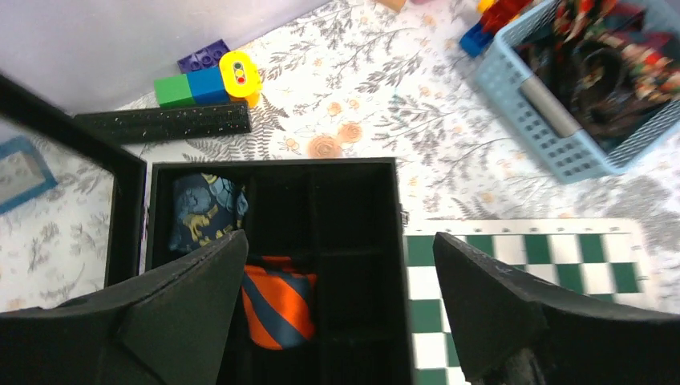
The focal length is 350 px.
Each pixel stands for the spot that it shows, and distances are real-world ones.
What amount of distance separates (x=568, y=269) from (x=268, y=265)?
36.3 centimetres

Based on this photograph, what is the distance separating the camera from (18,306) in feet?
1.167

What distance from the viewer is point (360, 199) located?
417 millimetres

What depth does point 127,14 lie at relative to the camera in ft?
1.119

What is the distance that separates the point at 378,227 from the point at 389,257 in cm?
4.2

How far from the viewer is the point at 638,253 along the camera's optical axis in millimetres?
437

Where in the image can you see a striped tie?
(276, 308)

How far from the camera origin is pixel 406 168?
0.435m

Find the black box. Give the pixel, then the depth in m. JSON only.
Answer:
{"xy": [354, 168], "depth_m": 0.365}

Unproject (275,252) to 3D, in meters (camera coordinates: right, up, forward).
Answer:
(-0.068, -0.058, 0.356)

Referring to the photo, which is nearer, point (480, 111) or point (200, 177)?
point (200, 177)

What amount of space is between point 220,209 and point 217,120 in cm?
12.4

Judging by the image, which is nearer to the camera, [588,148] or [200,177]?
[200,177]

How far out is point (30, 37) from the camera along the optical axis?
30.7 centimetres

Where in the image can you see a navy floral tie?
(204, 210)

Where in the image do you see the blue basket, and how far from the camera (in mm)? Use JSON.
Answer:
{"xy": [554, 153], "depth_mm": 428}

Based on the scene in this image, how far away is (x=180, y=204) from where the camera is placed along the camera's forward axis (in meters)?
0.319

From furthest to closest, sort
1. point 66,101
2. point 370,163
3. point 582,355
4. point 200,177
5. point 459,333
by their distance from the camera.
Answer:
point 66,101
point 370,163
point 200,177
point 459,333
point 582,355

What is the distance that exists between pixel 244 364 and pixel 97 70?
0.350m

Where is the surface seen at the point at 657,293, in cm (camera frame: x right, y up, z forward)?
(39.5, -12.1, 42.7)

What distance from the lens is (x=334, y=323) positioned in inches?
14.44
